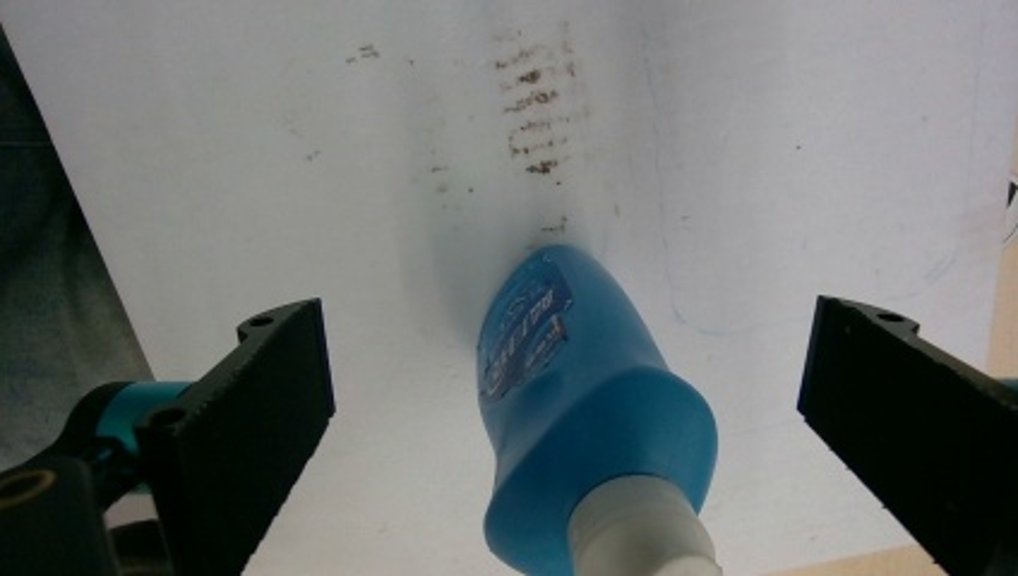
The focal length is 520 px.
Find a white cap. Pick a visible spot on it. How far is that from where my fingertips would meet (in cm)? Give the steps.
Where the fingertips would meet: pixel (549, 317), depth ≈ 11.2 cm
White cap: pixel (637, 534), depth ≈ 11.4 cm
Ahead = object depth − fingertip depth = 11.4 − 11.2 = 0.2 cm
Right of the fingertips ≈ 1.9 cm
Down from the fingertips ≈ 4.7 cm
Straight-line distance = √(ahead² + right² + down²) = √(0.2² + 1.9² + 4.7²) = 5.1 cm
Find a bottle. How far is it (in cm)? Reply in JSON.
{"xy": [603, 430], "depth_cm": 13.7}
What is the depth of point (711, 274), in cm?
30.3
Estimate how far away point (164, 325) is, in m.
0.29
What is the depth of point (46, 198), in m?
0.35
